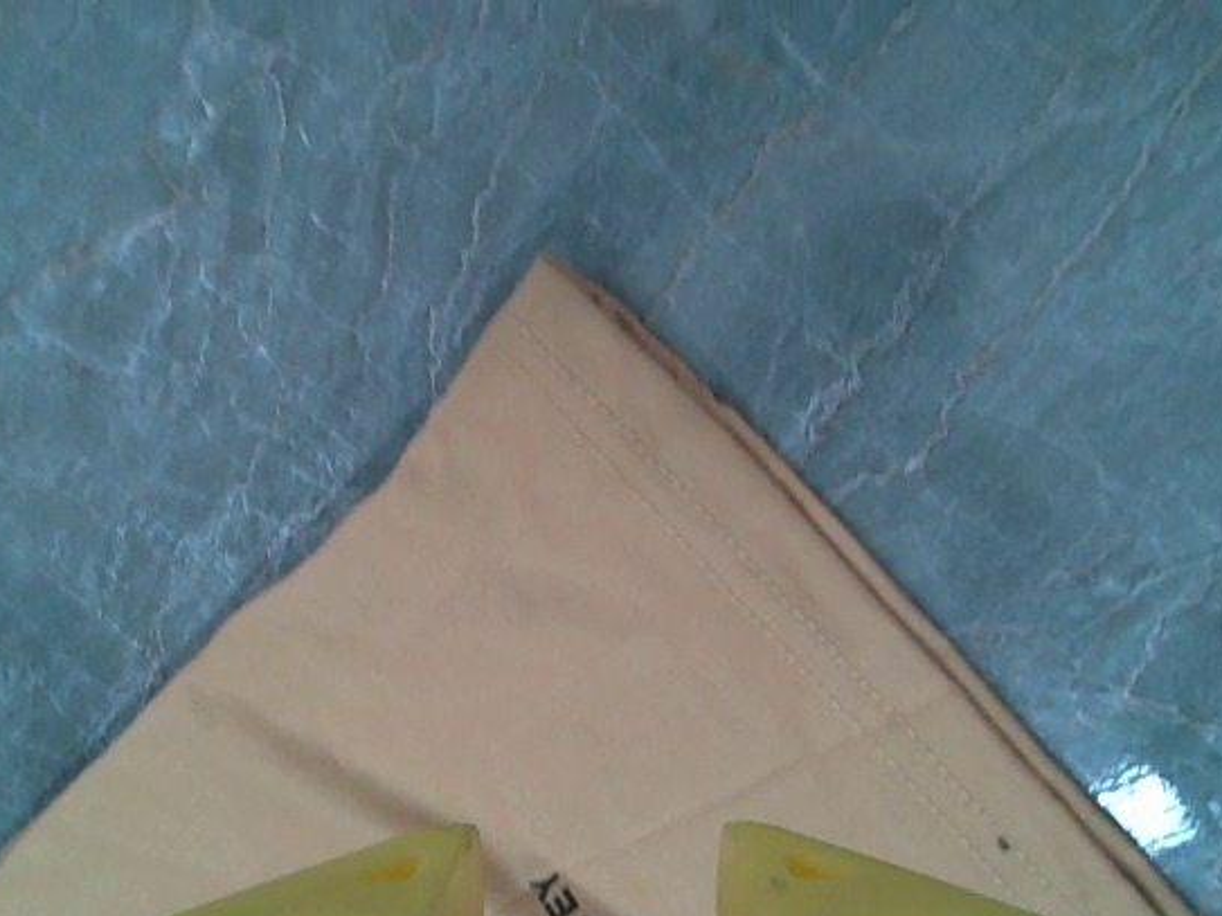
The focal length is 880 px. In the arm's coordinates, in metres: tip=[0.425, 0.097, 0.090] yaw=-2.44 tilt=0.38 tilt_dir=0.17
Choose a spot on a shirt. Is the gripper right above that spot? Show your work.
Shirt: pixel (611, 611)
Where the gripper would land: (726, 632)
Gap right in the picture ~ -0.021 m
Gap up in the picture ~ 0.002 m
Picture right, in the arm's axes = (cos(yaw), sin(yaw)) = (cos(-2.44), sin(-2.44)) = (-0.764, -0.645)
Picture up, in the arm's axes = (-sin(yaw), cos(yaw)) = (0.645, -0.764)
Move = gap right * picture right + gap up * picture up = -0.021 * (-0.764, -0.645) + 0.002 * (0.645, -0.764) = (0.017, 0.012) m
Goal = tip + move = (0.425, 0.097) + (0.017, 0.012) = (0.442, 0.109) m
Distance to move = sqrt(0.017**2 + 0.012**2) = 0.021 m
Lined up (within 0.02 m)? 0.021 >= 0.02, so no
